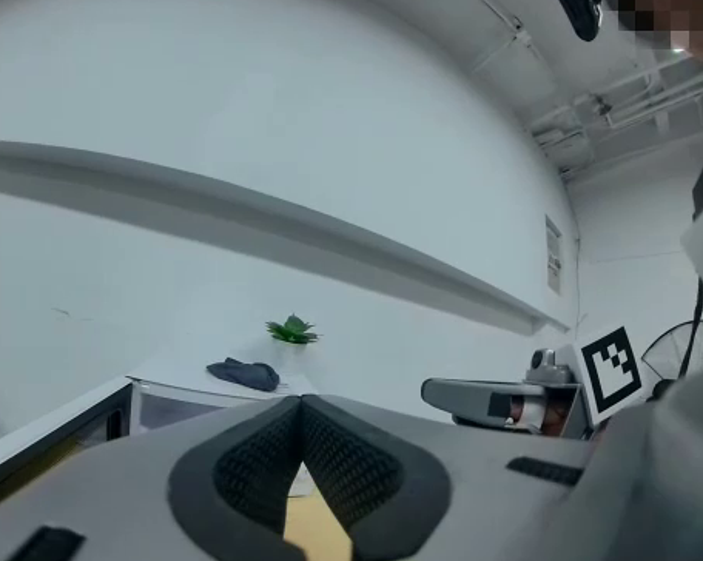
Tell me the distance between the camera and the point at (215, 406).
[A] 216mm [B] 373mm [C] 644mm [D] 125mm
[B]
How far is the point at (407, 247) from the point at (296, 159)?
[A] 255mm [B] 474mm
[B]
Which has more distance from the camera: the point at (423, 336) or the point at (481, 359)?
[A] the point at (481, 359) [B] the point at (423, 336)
[A]
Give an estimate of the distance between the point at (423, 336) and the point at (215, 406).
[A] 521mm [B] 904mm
[B]
